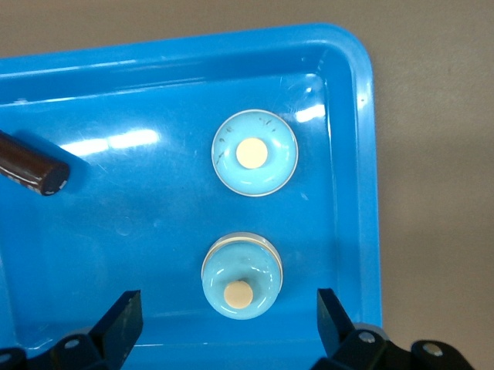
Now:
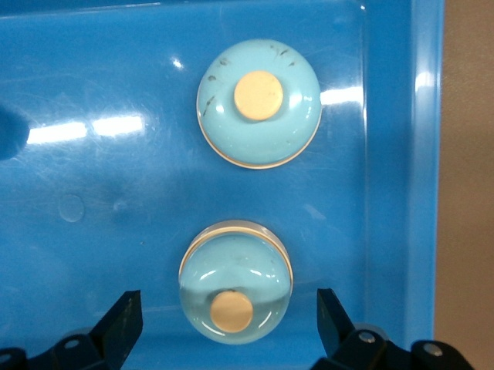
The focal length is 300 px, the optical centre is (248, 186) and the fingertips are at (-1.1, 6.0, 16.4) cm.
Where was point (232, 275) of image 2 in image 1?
[238, 271]
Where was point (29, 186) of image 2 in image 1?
[94, 210]
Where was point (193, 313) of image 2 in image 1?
[212, 298]
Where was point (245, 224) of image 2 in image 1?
[247, 235]
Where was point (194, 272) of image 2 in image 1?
[212, 269]
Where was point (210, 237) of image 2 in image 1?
[223, 245]
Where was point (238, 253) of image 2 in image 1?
[242, 255]
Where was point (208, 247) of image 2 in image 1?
[221, 251]
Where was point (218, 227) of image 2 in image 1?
[229, 237]
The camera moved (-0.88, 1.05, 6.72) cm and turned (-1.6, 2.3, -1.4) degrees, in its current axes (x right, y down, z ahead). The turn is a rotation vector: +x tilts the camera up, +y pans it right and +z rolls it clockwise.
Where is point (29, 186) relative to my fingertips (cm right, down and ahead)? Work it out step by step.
In image 1: (94, 210)
Lens distortion: small
With the camera's turn undone = (94, 210) rotated by (1.6, -2.3, 1.4) degrees = (78, 198)
Disparity in x = 78 - 29 = 49 px
Pixels from centre = 78 - 248 = -170 px
Depth = (focal length * move right - pixels from centre * move ahead) / disparity = (300 * (-0.88) - (-170) * 6.72) / 49 = (-264 - (-1142.4)) / 49 = 878.4 / 49 = 17.9 cm
Right of the camera ≈ -13.3 cm
Down from the camera ≈ 0.0 cm
Offset = (right, down, depth) - fingertips = (-13.3, 0.0, 17.9) - (-1.1, 6.0, 16.4) = (-12.2, -6.0, 1.5) cm
Between the fingers? no
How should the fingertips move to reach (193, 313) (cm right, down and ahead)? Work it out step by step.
In image 1: (212, 298)
Lens distortion: small
With the camera's turn undone = (212, 298) rotated by (1.6, -2.3, 1.4) degrees = (198, 288)
Disparity in y = 288 - 313 = -25 px
Pixels from centre = 288 - 186 = 102 px
Depth = (focal length * move down - pixels from centre * move ahead) / disparity = (300 * 1.05 - 102 * 6.72) / (-25) = (315 - 685.44) / (-25) = -370.44 / (-25) = 14.8 cm
Right of the camera = (x - centre x) * depth / focal length = (193 - 248) * 14.8 / 300 = -2.7 cm
Down from the camera = (y - centre y) * depth / focal length = (313 - 186) * 14.8 / 300 = 6.3 cm
Offset = (right, down, depth) - fingertips = (-2.7, 6.3, 14.8) - (-1.1, 6.0, 16.4) = (-1.6, 0.3, -1.6) cm
Between the fingers? yes
